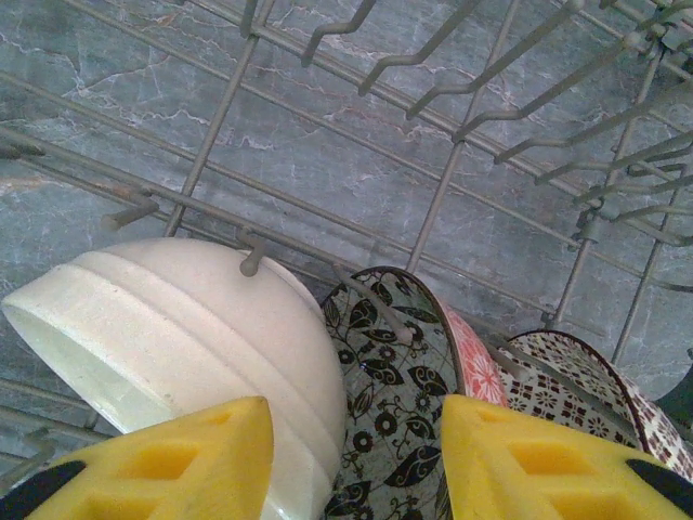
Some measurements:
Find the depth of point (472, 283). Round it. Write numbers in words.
ten inches
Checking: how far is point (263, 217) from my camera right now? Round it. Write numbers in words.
nine inches
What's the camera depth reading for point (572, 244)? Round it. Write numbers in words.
nine inches
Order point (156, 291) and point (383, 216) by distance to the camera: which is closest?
point (156, 291)
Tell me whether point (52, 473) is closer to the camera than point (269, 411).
yep
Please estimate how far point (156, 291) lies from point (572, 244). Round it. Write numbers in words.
eight inches
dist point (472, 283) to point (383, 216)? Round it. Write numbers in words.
three inches
